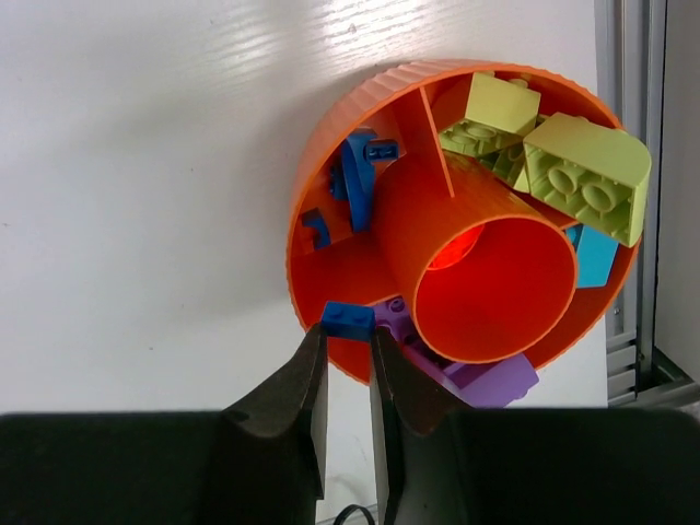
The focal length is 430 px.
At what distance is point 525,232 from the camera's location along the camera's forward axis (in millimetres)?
174

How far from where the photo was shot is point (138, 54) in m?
0.205

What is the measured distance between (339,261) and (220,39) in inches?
4.82

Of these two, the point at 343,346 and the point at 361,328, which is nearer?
the point at 361,328

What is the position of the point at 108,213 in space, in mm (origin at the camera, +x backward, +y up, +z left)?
(-240, 30, 140)

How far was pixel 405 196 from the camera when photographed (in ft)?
0.602

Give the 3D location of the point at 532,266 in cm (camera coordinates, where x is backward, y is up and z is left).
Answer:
(-17.7, 0.1, -7.2)

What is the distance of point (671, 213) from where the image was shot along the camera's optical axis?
32.6cm

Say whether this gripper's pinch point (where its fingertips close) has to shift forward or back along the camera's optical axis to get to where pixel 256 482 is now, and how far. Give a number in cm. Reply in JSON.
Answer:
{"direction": "back", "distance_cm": 10.2}

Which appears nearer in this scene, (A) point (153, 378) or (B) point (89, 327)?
(B) point (89, 327)

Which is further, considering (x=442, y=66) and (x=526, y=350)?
(x=526, y=350)

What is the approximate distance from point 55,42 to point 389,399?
23.0 cm

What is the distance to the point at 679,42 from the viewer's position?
260 mm

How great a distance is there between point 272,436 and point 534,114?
172 mm

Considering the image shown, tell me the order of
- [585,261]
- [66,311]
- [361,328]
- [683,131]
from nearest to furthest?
1. [361,328]
2. [585,261]
3. [66,311]
4. [683,131]

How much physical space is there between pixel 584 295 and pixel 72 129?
26.5cm

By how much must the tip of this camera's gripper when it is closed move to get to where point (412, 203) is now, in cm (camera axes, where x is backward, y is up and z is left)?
(-2.5, 4.7, -2.5)

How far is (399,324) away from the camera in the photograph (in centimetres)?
21.5

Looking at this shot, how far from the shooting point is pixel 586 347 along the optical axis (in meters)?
0.340

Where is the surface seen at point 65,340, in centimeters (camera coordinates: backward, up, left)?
(-27.4, -4.7, 18.9)

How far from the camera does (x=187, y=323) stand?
0.918 feet

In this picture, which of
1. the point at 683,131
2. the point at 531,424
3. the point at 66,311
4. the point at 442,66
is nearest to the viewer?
the point at 531,424

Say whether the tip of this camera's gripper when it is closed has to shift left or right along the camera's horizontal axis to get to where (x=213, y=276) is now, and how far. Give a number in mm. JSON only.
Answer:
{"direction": "left", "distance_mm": 87}

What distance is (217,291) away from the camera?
0.272 meters

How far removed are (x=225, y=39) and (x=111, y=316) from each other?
0.593ft

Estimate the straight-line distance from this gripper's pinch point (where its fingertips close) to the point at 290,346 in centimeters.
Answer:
16.0

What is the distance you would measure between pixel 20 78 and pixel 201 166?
8.9 centimetres
